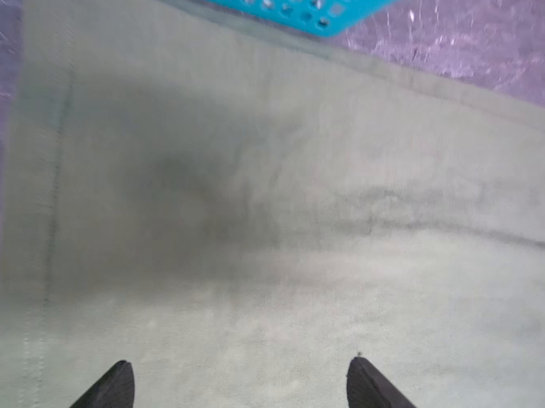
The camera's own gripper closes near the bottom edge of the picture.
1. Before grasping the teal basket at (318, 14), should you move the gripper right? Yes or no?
yes
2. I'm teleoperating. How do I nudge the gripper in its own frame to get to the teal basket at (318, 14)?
right 5 cm, up 12 cm, forward 12 cm
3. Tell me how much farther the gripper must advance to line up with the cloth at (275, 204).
approximately 9 cm
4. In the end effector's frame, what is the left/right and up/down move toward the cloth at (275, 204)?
right 2 cm, up 3 cm
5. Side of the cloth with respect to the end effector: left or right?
right
